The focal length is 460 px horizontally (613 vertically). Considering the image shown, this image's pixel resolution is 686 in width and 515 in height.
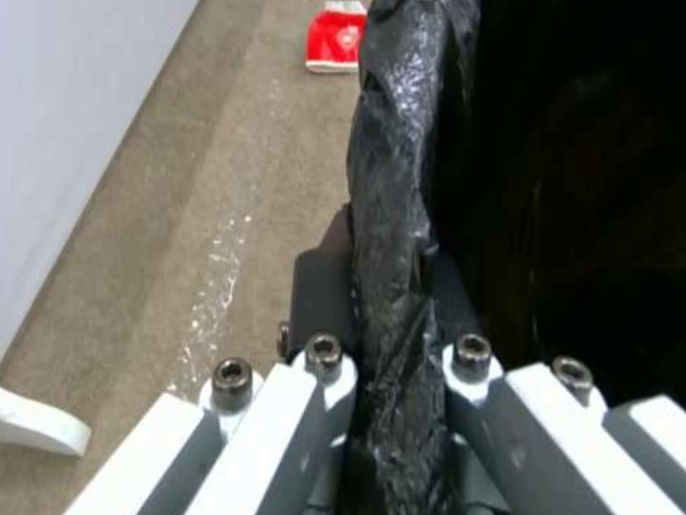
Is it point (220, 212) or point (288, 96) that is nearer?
point (220, 212)

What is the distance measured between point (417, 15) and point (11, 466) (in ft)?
2.02

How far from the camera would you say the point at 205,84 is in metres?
0.87

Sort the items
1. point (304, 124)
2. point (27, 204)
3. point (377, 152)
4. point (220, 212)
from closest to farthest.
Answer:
point (377, 152) → point (27, 204) → point (220, 212) → point (304, 124)

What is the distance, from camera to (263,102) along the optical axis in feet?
2.80

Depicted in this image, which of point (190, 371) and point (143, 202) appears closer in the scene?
point (190, 371)

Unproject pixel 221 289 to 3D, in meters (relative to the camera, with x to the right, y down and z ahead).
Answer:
(-0.172, 0.034, 0.654)

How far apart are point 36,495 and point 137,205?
0.34 m

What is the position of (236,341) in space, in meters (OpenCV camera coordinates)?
(-0.141, 0.085, 0.616)

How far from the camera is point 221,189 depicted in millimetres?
744

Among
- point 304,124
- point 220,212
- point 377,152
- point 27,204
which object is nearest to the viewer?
point 377,152

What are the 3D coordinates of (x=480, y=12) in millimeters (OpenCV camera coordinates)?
(37, -50, 126)

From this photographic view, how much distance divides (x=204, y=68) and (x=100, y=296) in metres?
0.42

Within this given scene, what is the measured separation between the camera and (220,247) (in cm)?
68.9

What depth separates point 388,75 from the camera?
0.11m

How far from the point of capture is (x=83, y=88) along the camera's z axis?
651 mm

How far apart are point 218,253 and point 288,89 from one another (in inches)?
12.42

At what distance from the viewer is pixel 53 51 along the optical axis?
583mm

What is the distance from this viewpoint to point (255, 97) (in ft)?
2.82

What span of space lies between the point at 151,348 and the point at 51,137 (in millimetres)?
252

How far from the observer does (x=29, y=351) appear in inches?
23.21

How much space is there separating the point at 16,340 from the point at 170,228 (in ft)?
0.75
